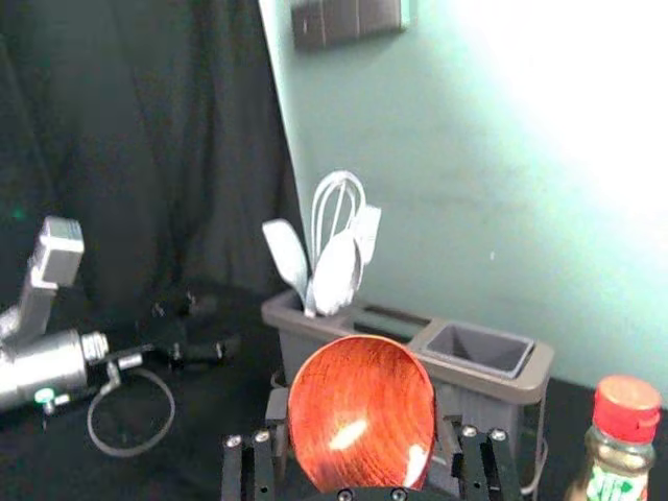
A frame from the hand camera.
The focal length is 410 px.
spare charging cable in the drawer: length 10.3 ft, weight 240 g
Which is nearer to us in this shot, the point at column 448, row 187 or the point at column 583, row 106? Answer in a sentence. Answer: The point at column 583, row 106 is in front.
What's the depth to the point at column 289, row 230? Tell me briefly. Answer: About 40.3 centimeters.
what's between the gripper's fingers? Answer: a reddish-brown wooden bowl
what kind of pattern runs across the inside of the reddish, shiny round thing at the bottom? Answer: woodgrain
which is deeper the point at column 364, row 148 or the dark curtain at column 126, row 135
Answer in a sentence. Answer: My answer is the point at column 364, row 148.
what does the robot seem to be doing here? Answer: handling a wooden bowl
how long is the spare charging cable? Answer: the spare charging cable is 10.3 ft long.
